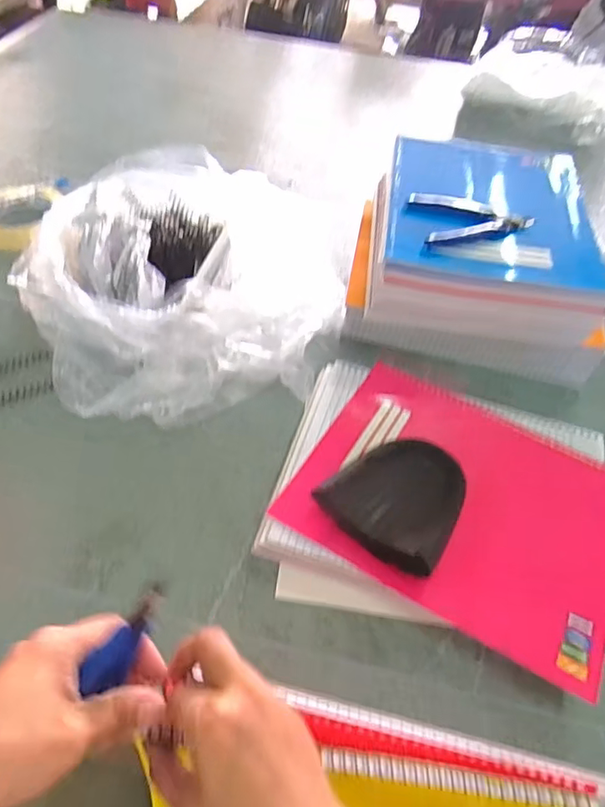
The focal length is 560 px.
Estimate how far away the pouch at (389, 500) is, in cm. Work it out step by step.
Edge pixels: (321, 483), (434, 570)
Actual size ≈ 10.7 cm
Size in the image = √((434 - 321)² + (570 - 483)²) = 143 px
Distance from the camera = focal length · actual size / size in the image = 560 · 10.7 / 143 = 41.9 cm
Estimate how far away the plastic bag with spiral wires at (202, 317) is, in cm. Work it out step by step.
Edge pixels: (10, 285), (345, 285)
Actual size ≈ 34.6 cm
Size in the image = 345 - 10 = 335 px
Distance from the camera = focal length · actual size / size in the image = 560 · 34.6 / 335 = 57.8 cm
